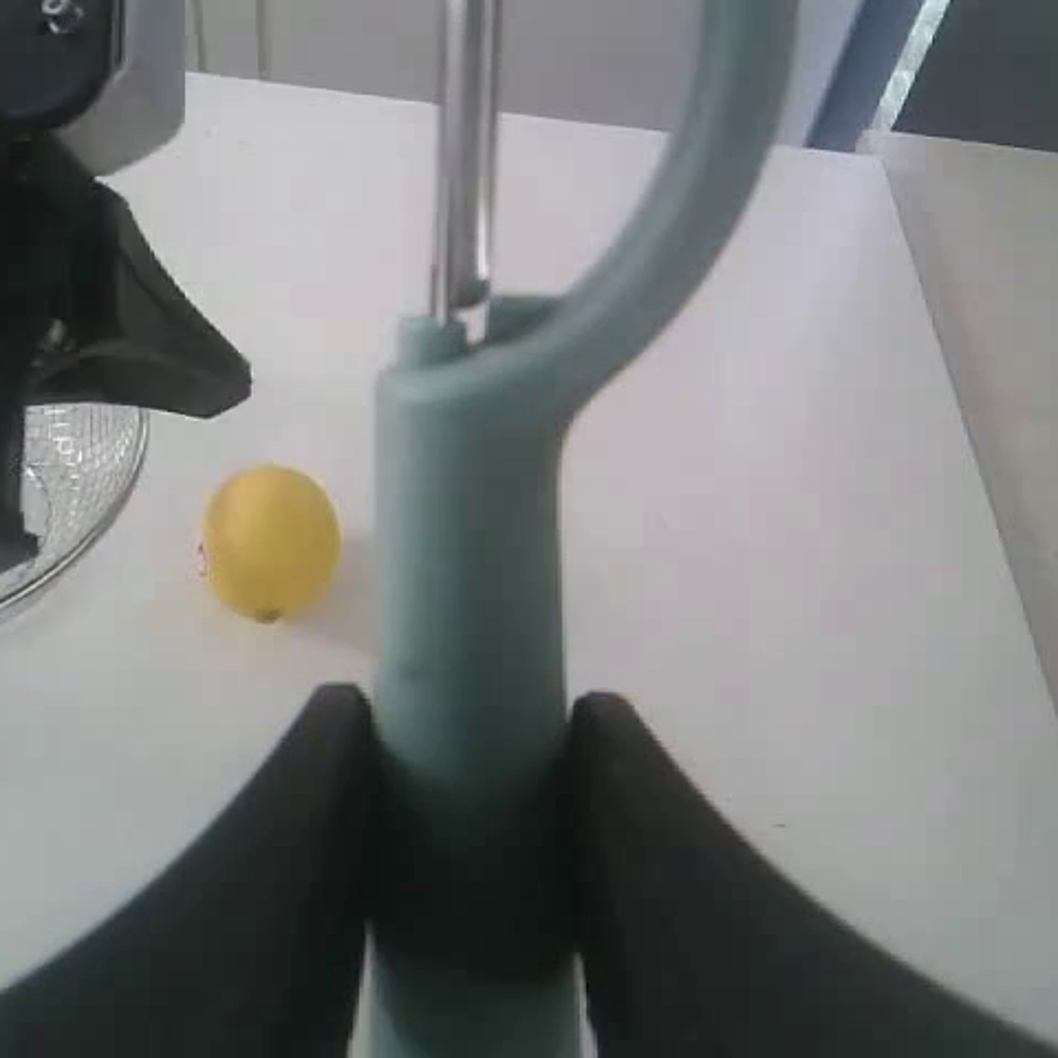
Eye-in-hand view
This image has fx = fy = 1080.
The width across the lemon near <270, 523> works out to 0.05 m.
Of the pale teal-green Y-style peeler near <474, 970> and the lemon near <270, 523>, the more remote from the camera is the lemon.
